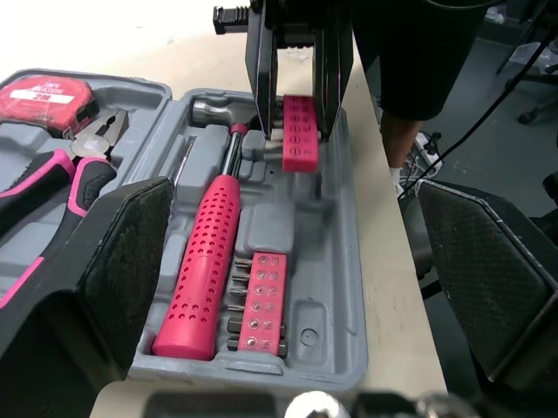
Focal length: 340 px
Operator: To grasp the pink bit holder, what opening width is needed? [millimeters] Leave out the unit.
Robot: 17
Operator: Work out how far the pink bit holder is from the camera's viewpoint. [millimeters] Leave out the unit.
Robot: 149
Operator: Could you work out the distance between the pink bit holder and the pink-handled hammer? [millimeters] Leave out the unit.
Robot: 32
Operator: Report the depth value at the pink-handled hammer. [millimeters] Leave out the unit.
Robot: 157
